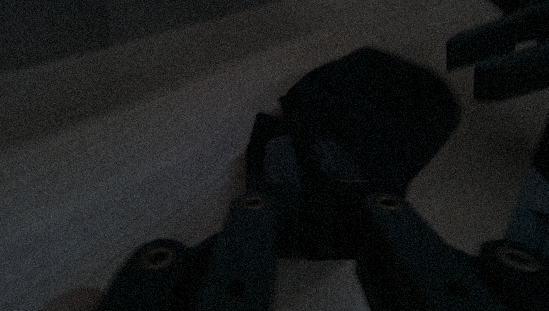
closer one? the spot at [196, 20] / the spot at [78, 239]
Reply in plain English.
The spot at [78, 239] is closest.
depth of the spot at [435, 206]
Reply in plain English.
About 17.4 cm.
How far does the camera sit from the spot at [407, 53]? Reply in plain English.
Roughly 25.1 cm from the viewpoint.
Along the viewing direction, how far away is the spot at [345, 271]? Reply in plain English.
Maybe 13.1 cm.
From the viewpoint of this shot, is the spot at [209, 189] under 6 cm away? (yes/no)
No.
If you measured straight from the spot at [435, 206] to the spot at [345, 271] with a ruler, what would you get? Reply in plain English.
Around 8.3 cm.
